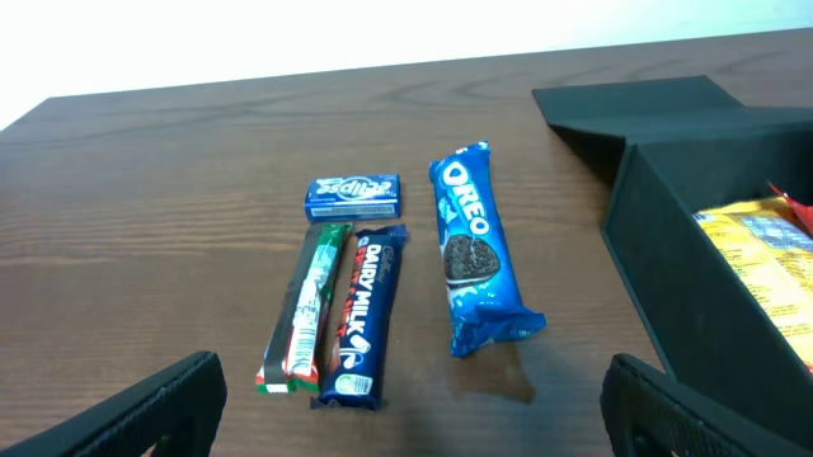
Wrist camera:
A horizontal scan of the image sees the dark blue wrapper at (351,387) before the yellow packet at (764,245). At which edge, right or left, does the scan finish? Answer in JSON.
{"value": "right"}
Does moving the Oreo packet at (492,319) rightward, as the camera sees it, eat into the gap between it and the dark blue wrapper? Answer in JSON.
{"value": "no"}
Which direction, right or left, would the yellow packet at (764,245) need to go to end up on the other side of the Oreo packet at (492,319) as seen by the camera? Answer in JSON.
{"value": "left"}
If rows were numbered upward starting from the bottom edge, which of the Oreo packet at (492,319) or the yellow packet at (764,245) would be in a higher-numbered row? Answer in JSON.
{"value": "the yellow packet"}
